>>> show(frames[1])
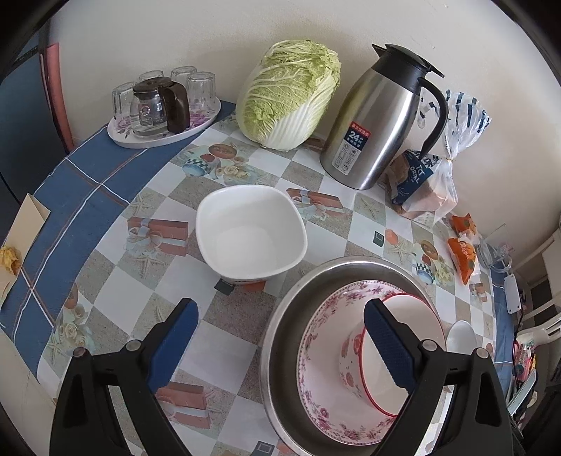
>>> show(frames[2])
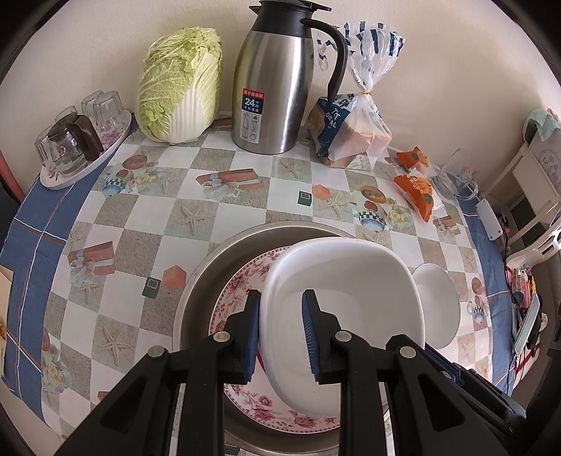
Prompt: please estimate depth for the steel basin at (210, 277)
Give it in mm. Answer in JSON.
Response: {"value_mm": 183}

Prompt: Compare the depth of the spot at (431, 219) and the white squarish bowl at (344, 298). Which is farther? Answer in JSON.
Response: {"value": "spot at (431, 219)"}

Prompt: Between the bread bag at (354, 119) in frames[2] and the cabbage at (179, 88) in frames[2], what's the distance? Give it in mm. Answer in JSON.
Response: {"value_mm": 262}

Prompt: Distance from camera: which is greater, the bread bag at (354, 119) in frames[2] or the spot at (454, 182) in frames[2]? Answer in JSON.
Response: {"value": "spot at (454, 182) in frames[2]"}

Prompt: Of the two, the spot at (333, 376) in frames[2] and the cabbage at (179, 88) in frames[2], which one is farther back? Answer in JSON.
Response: {"value": "cabbage at (179, 88) in frames[2]"}

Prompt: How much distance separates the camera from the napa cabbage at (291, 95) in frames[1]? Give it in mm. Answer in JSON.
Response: {"value_mm": 257}

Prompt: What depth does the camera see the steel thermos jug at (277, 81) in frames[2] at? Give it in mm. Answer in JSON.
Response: {"value_mm": 243}

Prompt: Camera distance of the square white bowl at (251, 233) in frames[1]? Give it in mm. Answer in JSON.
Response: {"value_mm": 274}

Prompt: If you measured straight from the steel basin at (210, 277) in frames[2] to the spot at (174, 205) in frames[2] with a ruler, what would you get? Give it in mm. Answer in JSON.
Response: {"value_mm": 148}

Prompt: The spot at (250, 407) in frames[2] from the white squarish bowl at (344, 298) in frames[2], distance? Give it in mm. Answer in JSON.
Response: {"value_mm": 120}

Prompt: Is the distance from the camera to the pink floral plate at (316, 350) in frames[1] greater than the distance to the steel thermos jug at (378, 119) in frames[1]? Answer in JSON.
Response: {"value": false}

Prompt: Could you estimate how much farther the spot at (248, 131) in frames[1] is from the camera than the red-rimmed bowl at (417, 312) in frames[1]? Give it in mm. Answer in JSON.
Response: {"value_mm": 158}

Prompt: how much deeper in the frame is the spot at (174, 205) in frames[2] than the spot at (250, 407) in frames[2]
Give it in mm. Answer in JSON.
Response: {"value_mm": 140}

